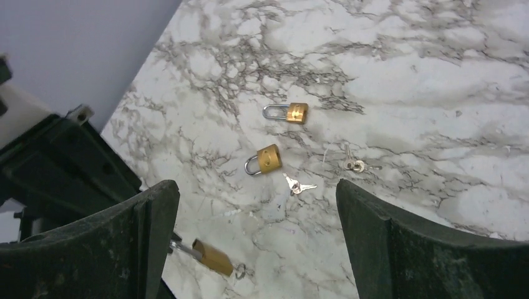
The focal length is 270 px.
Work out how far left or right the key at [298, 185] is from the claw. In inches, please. right 2.0 in
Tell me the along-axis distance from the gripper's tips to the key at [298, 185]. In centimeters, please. 12.1 cm
